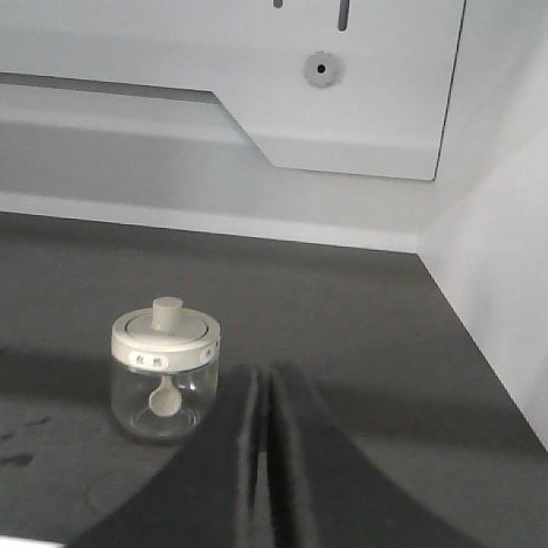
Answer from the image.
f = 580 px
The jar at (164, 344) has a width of 0.08 metres.
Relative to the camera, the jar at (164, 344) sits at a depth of 0.41 metres.
